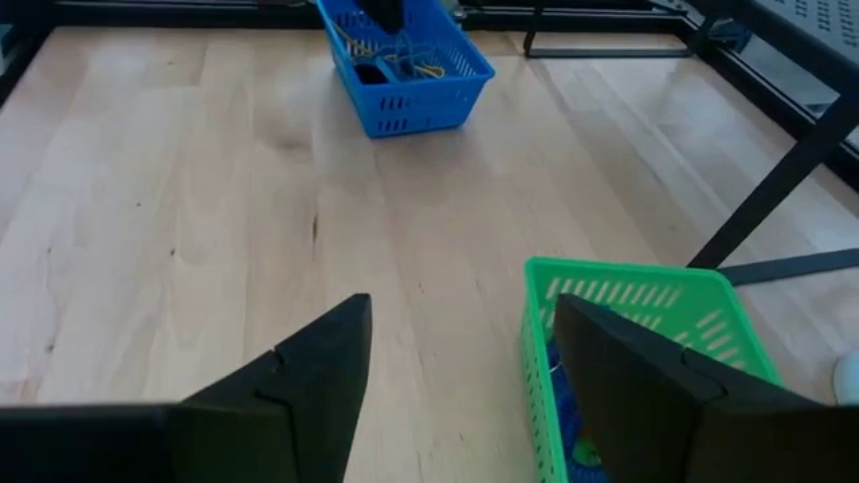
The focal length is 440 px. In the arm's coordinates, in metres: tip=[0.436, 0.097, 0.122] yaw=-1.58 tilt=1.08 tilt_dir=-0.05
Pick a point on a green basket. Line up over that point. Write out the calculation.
Green basket: pixel (695, 298)
Going straight down, the gripper lands at: (424, 461)
Offset right in the image ≈ 0.146 m
Offset up in the image ≈ 0.075 m
Image right, in the arm's axes = (cos(yaw), sin(yaw)) = (cos(-1.58), sin(-1.58)) = (-0.009, -1.000)
Image up, in the arm's axes = (-sin(yaw), cos(yaw)) = (1.000, -0.009)
Move = offset right × image right + offset up × image up = 0.146 × (-0.009, -1.000) + 0.075 × (1.000, -0.009) = (0.074, -0.147) m
Goal = tip + move = (0.436, 0.097) + (0.074, -0.147) = (0.510, -0.050) m
Length of the move = √(0.074² + (-0.147)²) = 0.165 m
Lined up before moving (within 0.02 m)? 0.165 ≥ 0.02, so no
